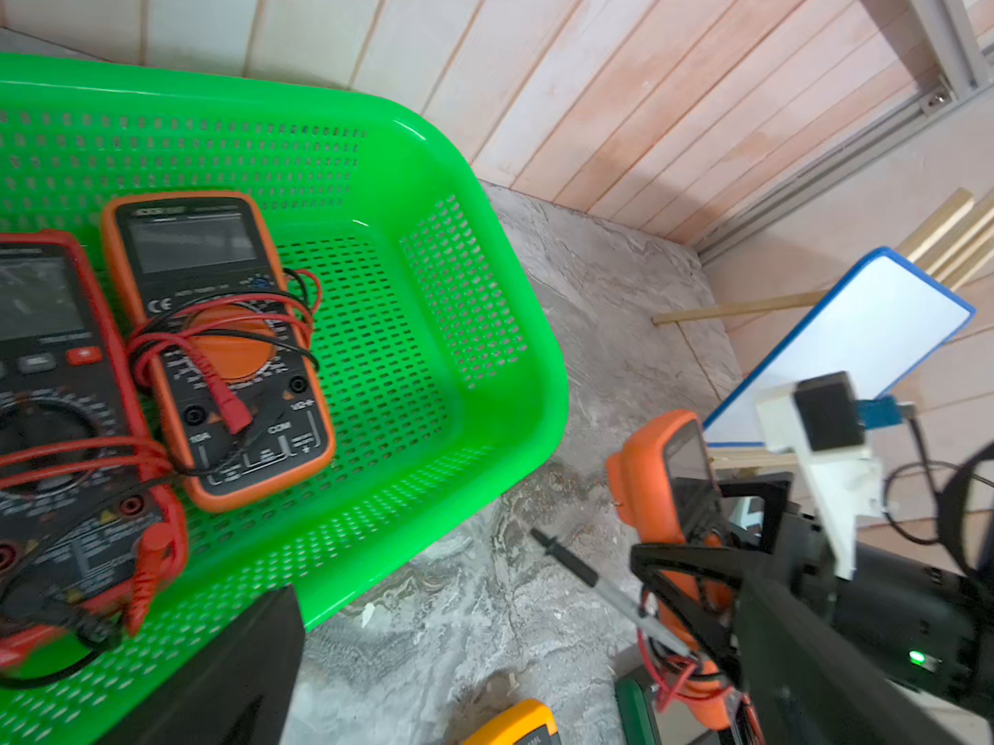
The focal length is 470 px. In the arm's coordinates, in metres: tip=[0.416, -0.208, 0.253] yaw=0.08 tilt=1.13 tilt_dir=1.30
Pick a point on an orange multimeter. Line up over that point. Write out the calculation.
Orange multimeter: at (218, 345)
Spot straight below the gripper: (271, 631)
Error right in the image ≈ -0.068 m
Error up in the image ≈ 0.123 m
Image right, in the arm's axes = (cos(yaw), sin(yaw)) = (cos(0.08), sin(0.08)) = (0.997, 0.080)
Image up, in the arm's axes = (-sin(yaw), cos(yaw)) = (-0.080, 0.997)
Move = error right × image right + error up × image up = -0.068 × (0.997, 0.080) + 0.123 × (-0.080, 0.997) = (-0.078, 0.117) m
Target = tip + move = (0.416, -0.208) + (-0.078, 0.117) = (0.338, -0.091) m
Distance to move = √((-0.078)² + 0.117²) = 0.141 m
Lined up already (within 0.02 m)? 0.141 ≥ 0.02, so no
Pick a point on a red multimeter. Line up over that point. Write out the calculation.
Red multimeter: at (10, 418)
Spot straight below the gripper: (271, 631)
Error right in the image ≈ -0.127 m
Error up in the image ≈ 0.067 m
Image right, in the arm's axes = (cos(yaw), sin(yaw)) = (cos(0.08), sin(0.08)) = (0.997, 0.080)
Image up, in the arm's axes = (-sin(yaw), cos(yaw)) = (-0.080, 0.997)
Move = error right × image right + error up × image up = -0.127 × (0.997, 0.080) + 0.067 × (-0.080, 0.997) = (-0.132, 0.057) m
Target = tip + move = (0.416, -0.208) + (-0.132, 0.057) = (0.284, -0.151) m
Distance to move = √((-0.132)² + 0.057²) = 0.144 m
Lined up already (within 0.02 m)? 0.144 ≥ 0.02, so no
